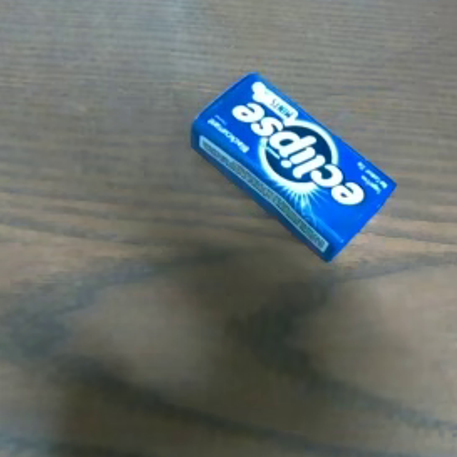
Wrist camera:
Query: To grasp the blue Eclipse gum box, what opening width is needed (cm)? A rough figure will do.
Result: approx. 4 cm
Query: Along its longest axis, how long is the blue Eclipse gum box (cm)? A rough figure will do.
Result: approx. 8 cm
